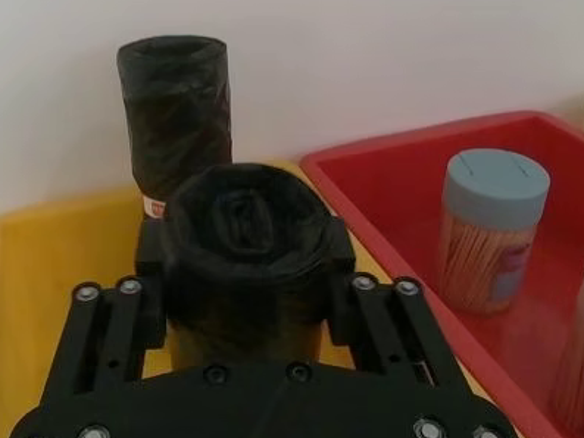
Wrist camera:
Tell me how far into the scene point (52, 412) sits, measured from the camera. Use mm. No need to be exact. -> It's roughly 109mm from the lens.
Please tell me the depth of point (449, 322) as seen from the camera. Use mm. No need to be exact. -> Close to 237mm.
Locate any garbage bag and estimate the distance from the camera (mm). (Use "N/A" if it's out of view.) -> (249, 244), 155mm
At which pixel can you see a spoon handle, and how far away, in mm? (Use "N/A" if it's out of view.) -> N/A
